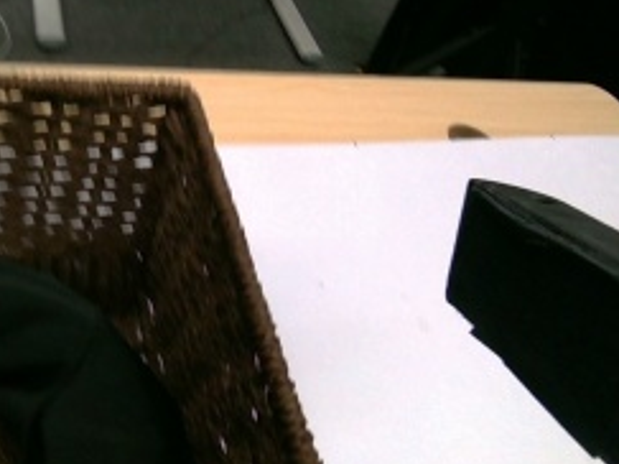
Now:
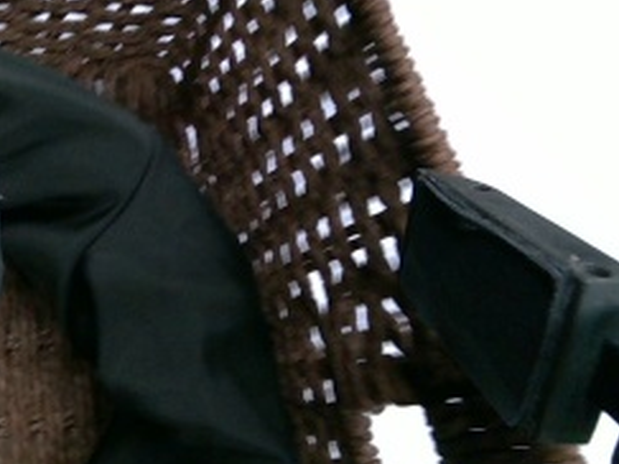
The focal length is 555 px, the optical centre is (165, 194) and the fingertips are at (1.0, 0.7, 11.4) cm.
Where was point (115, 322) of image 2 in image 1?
out of view
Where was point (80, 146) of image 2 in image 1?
[39, 327]
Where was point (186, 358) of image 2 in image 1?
out of view
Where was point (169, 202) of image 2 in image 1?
[108, 368]
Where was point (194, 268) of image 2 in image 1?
[124, 422]
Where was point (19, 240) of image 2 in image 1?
out of view
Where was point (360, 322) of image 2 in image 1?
out of view
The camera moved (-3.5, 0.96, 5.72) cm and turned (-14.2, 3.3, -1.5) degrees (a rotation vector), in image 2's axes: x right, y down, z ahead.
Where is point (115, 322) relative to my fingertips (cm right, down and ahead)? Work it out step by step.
Match in image 1: out of view, so can't triangulate
Depth by eye: about 14.1 cm
Right of the camera = (x - centre x) * depth / focal length = (115 - 165) * 14.1 / 555 = -1.3 cm
Down from the camera = (y - centre y) * depth / focal length = (322 - 194) * 14.1 / 555 = 3.3 cm
Offset = (right, down, depth) - fingertips = (-1.3, 3.3, 14.1) - (1.0, 0.7, 11.4) = (-2.3, 2.6, 2.7) cm
Is that point where the fingertips would close? no
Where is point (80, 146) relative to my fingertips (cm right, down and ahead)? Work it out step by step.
Match in image 1: (39, 327)
Lens distortion: small
Corrected for the turn = (39, 327) rotated by (14.2, -3.3, 1.5) degrees = (7, 184)
Shift in x = 7 - 80 = -73 px
Pixels from centre = 7 - 165 = -158 px
Depth = (focal length * move right - pixels from centre * move ahead) / shift = (555 * (-3.5) - (-158) * 5.72) / (-73) = (-1942.5 - (-903.76)) / (-73) = -1038.74 / (-73) = 14.2 cm
Right of the camera = (x - centre x) * depth / focal length = (80 - 165) * 14.2 / 555 = -2.2 cm
Down from the camera = (y - centre y) * depth / focal length = (146 - 194) * 14.2 / 555 = -1.2 cm
Offset = (right, down, depth) - fingertips = (-2.2, -1.2, 14.2) - (1.0, 0.7, 11.4) = (-3.2, -1.9, 2.8) cm
Is that point where the fingertips would close? no
